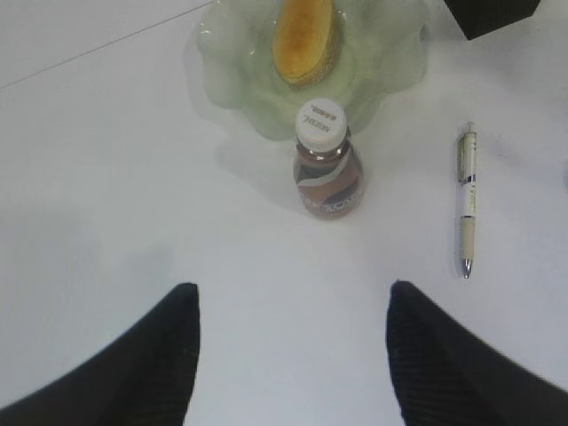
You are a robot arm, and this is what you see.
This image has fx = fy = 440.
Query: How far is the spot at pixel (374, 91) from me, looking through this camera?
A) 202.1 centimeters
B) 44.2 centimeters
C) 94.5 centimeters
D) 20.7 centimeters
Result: B
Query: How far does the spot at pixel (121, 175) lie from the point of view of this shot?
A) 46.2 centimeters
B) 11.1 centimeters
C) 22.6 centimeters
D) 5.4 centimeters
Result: A
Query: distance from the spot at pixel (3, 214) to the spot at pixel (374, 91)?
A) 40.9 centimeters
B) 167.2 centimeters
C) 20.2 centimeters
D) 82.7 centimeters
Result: A
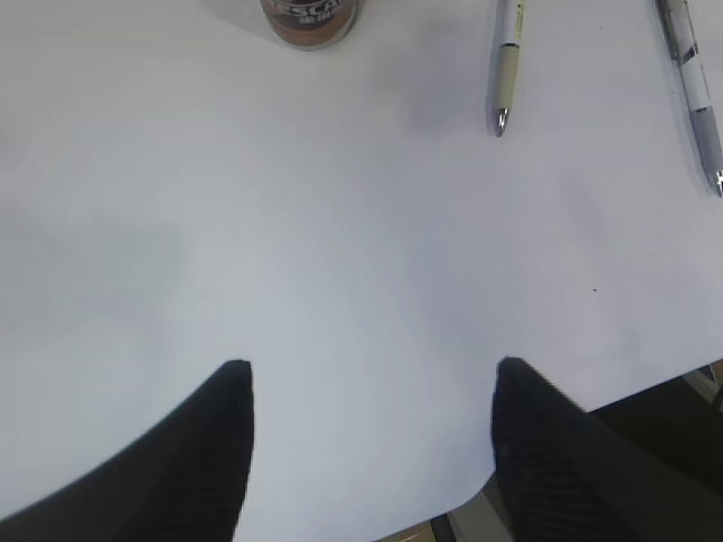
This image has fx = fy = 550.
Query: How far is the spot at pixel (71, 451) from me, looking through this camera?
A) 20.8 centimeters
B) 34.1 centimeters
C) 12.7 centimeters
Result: B
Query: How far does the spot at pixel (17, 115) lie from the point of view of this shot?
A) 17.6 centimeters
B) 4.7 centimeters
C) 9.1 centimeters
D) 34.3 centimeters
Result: D
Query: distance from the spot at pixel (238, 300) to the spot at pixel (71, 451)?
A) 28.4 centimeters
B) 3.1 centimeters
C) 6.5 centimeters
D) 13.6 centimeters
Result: D
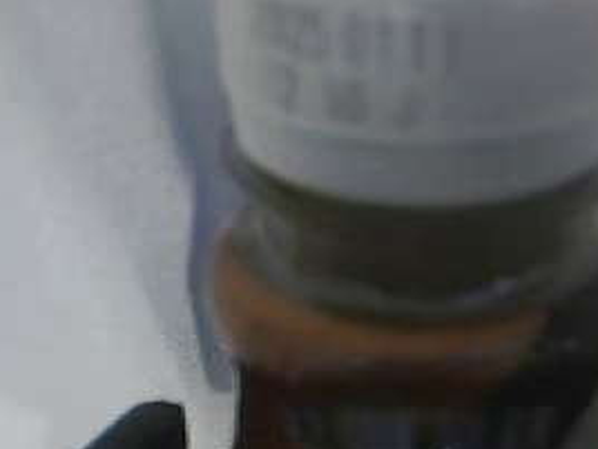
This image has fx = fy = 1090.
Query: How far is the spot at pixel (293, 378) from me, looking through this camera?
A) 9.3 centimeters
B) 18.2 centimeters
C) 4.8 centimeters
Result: A
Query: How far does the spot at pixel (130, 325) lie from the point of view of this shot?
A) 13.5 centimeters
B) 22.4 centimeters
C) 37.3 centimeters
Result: A
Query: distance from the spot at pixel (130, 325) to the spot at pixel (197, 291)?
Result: 1.0 centimeters
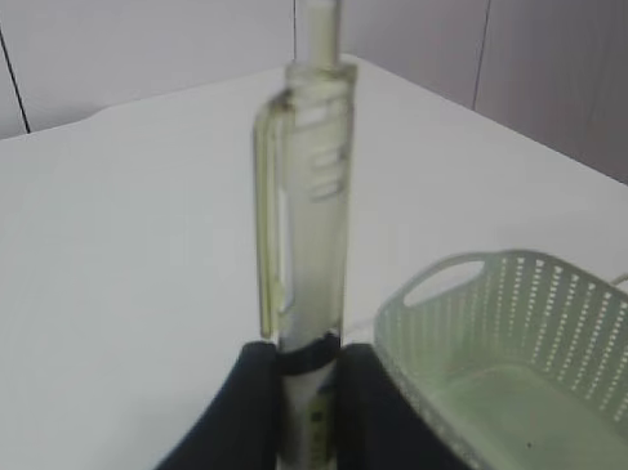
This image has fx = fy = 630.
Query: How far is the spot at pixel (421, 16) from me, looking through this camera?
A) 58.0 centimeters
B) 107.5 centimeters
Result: B
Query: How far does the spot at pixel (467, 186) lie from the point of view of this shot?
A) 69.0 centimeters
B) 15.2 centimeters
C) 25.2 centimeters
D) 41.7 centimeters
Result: A
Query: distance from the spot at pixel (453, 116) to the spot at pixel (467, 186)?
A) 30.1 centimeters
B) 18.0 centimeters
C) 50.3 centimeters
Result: B
